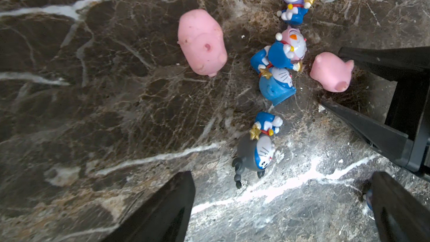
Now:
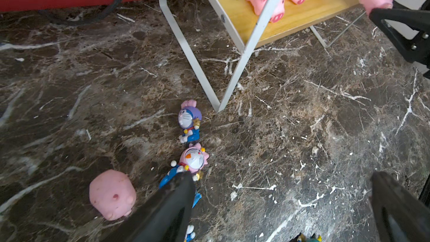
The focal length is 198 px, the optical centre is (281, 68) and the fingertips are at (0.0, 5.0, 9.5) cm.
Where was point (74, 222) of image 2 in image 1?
[155, 58]
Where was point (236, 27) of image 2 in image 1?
out of view
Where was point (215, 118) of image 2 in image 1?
[319, 9]
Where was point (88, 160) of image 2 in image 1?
out of view
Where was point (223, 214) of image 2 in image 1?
[307, 122]
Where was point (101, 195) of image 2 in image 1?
[193, 36]
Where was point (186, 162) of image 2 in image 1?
[290, 42]
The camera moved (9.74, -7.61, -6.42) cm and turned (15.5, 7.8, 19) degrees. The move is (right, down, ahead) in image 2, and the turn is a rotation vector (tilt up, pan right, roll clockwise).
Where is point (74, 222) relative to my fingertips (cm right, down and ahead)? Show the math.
Same point in image 1: (155, 58)
Lens distortion: small, but non-square pixels can throw off triangulation
Depth ≈ 19.7 cm
Right of the camera ≈ -20.6 cm
Down from the camera ≈ 14.4 cm
From the fingertips = (right, down, depth) - fingertips = (-20.6, 14.4, 19.7) - (0.0, 5.0, 9.5) = (-20.6, 9.4, 10.2) cm
If I closed now, would that point be between the fingertips? no
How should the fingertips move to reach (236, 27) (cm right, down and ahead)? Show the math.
Same point in image 1: out of view, so can't triangulate
Depth ≈ 18.3 cm
Right of the camera ≈ -4.2 cm
Down from the camera ≈ -3.6 cm
From the fingertips = (right, down, depth) - fingertips = (-4.2, -3.6, 18.3) - (0.0, 5.0, 9.5) = (-4.2, -8.6, 8.8) cm
If I closed now, would that point be between the fingertips? no
